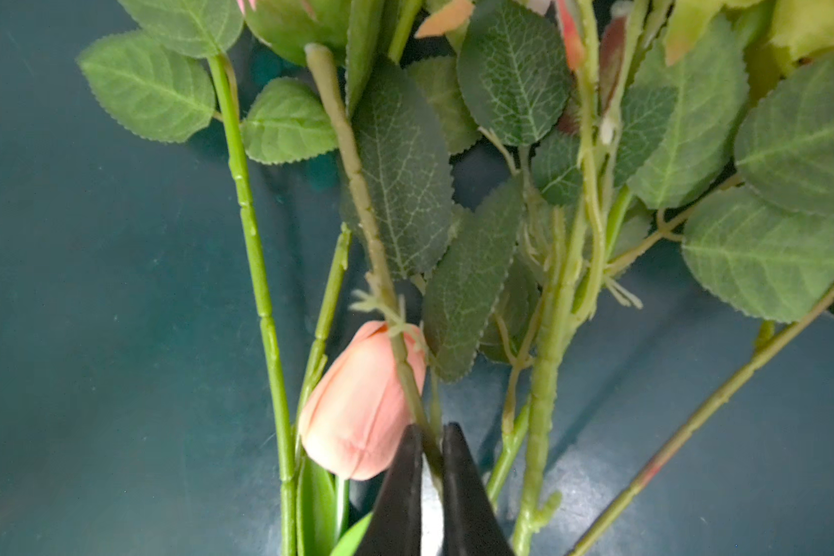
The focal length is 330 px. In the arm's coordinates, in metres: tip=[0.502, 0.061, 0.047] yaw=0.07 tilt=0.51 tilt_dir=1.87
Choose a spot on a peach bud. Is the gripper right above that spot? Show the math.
Peach bud: pixel (361, 404)
Going straight down, the gripper lands at: (425, 447)
Offset right in the picture ≈ -0.019 m
Offset up in the picture ≈ 0.010 m
Picture right, in the arm's axes = (cos(yaw), sin(yaw)) = (cos(0.07), sin(0.07)) = (0.998, 0.070)
Picture up, in the arm's axes = (-sin(yaw), cos(yaw)) = (-0.070, 0.998)
Move = offset right × picture right + offset up × picture up = -0.019 × (0.998, 0.070) + 0.010 × (-0.070, 0.998) = (-0.020, 0.009) m
Goal = tip + move = (0.502, 0.061) + (-0.020, 0.009) = (0.482, 0.070) m
Length of the move = √((-0.020)² + 0.009²) = 0.022 m
Lined up (within 0.02 m)? 0.022 ≥ 0.02, so no
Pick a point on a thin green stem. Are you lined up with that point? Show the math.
Thin green stem: pixel (367, 222)
Going straight down, the gripper lands at: (425, 447)
Offset right in the picture ≈ -0.019 m
Offset up in the picture ≈ 0.061 m
Picture right, in the arm's axes = (cos(yaw), sin(yaw)) = (cos(0.07), sin(0.07)) = (0.998, 0.070)
Picture up, in the arm's axes = (-sin(yaw), cos(yaw)) = (-0.070, 0.998)
Move = offset right × picture right + offset up × picture up = -0.019 × (0.998, 0.070) + 0.061 × (-0.070, 0.998) = (-0.023, 0.060) m
Goal = tip + move = (0.502, 0.061) + (-0.023, 0.060) = (0.479, 0.121) m
Length of the move = √((-0.023)² + 0.060²) = 0.064 m
Lined up (within 0.02 m)? 0.064 ≥ 0.02, so no
